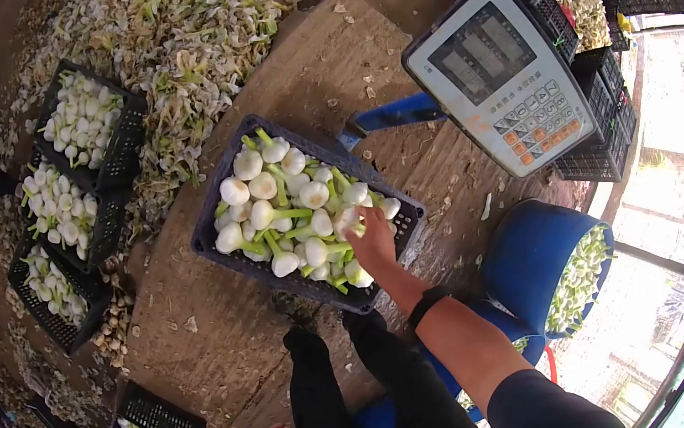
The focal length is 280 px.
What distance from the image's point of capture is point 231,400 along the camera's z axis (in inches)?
39.12

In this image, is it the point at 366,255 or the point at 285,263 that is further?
the point at 285,263

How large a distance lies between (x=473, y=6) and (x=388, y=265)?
40.1 cm

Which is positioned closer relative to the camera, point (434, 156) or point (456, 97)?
point (456, 97)

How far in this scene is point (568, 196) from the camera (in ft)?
4.794

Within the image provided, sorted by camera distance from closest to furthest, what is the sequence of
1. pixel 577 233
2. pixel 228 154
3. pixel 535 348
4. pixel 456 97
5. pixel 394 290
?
1. pixel 456 97
2. pixel 394 290
3. pixel 228 154
4. pixel 577 233
5. pixel 535 348

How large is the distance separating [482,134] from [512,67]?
9.7cm

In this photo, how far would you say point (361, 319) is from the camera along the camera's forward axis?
0.954m

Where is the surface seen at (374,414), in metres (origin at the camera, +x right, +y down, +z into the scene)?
(0.167, 1.079, 1.229)

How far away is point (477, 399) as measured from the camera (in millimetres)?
266

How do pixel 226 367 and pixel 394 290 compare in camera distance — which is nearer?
pixel 394 290

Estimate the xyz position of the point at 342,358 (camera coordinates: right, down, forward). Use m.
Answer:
(0.000, 0.605, 1.070)

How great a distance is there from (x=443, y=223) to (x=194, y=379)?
124.2 centimetres

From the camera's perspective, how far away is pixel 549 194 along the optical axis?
4.373ft

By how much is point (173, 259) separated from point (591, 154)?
1929 mm

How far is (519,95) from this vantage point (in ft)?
0.839

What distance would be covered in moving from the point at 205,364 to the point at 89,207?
737 millimetres

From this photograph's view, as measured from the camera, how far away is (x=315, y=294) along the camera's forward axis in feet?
2.022

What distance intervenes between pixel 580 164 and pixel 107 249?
90.62 inches

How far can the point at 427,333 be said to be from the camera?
400mm

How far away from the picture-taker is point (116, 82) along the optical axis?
705 mm

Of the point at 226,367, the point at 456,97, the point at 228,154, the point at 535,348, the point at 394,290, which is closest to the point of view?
the point at 456,97

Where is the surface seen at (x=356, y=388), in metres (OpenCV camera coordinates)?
(0.061, 0.827, 1.152)
